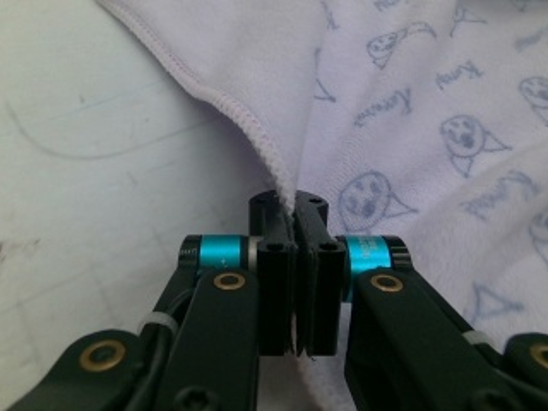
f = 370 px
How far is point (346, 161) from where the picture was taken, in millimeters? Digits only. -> 129
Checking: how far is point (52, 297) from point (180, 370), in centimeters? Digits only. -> 6.5
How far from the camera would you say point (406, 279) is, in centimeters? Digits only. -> 7.4
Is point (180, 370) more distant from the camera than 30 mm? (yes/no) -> Yes
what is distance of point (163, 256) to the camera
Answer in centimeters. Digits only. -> 10.7
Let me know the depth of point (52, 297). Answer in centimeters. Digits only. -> 9.6
